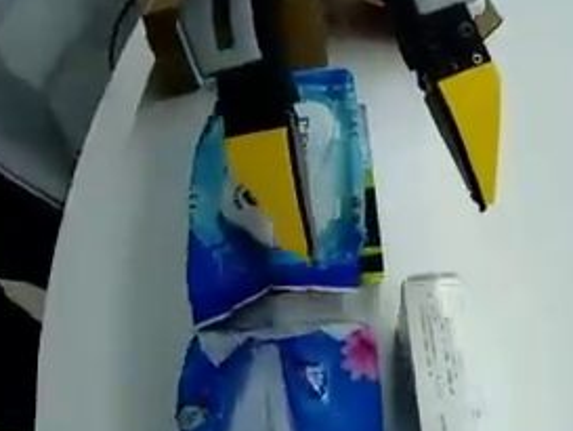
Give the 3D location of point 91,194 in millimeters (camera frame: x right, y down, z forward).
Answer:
(-170, -22, 355)

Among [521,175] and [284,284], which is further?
[521,175]

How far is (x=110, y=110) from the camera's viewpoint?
0.42 meters

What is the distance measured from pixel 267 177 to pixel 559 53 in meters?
0.38

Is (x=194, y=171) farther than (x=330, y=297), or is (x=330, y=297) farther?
(x=194, y=171)

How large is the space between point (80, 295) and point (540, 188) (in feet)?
1.11

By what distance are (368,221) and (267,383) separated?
133 millimetres

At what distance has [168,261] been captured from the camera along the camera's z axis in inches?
11.67

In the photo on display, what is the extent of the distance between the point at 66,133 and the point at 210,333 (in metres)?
0.29

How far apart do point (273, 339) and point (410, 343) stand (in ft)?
0.21

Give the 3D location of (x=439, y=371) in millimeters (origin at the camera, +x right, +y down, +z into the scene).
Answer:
(59, 62, 160)

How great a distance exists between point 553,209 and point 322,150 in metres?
0.16

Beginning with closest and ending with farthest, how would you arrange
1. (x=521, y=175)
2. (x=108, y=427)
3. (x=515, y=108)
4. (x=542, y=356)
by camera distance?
(x=542, y=356) → (x=108, y=427) → (x=521, y=175) → (x=515, y=108)

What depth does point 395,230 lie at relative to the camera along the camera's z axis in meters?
0.27

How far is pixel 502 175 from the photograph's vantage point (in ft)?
0.93

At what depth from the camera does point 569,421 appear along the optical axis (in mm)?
182

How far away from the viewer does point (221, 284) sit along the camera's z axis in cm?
24.5

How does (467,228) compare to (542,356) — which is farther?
(467,228)

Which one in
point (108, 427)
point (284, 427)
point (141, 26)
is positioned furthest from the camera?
point (141, 26)

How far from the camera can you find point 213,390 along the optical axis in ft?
0.65

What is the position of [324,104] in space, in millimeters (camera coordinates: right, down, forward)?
(24, -78, 303)

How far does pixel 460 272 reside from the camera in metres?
0.25

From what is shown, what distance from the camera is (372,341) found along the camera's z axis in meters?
0.20
